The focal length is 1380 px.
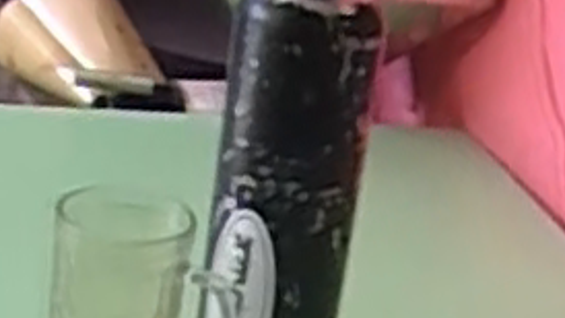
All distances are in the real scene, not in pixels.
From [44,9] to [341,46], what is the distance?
0.751 m

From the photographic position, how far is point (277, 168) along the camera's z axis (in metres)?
0.740

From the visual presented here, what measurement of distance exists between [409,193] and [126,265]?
58.6 cm

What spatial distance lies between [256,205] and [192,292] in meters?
0.059

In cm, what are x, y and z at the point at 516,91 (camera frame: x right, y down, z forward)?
(21.5, -6.2, 130.4)

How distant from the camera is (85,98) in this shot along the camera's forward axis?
4.404 ft

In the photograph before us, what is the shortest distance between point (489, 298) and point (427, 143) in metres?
0.156

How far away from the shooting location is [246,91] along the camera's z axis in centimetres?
75.0

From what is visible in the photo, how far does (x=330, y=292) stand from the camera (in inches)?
30.54

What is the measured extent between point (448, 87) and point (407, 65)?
49mm

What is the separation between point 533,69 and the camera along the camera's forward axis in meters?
1.274

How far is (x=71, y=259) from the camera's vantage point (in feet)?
2.487

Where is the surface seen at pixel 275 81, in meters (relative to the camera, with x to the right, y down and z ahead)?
(-0.004, -0.041, 0.733)

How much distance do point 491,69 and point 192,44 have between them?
1.340ft

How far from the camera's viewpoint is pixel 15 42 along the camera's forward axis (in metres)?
1.381

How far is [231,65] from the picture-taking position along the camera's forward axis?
2.464ft

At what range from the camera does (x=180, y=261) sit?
74.3 cm

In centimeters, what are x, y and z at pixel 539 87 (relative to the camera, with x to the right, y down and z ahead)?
(23.1, -6.4, 127.8)

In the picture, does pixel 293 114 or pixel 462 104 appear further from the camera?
pixel 462 104

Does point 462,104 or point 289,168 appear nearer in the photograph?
point 289,168
